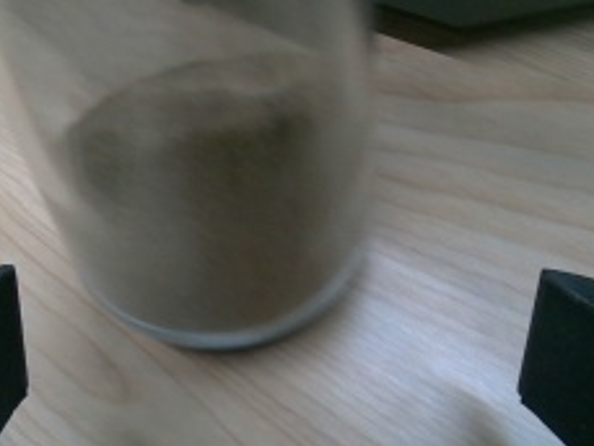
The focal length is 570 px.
Camera distance of point (587,9) in millimeters? around 168 mm
Is point (522,346) set back farther from the camera than point (473,99)? no
How much distance lies between point (405,84) and point (473,99), point to point in millimeters? around 17 mm
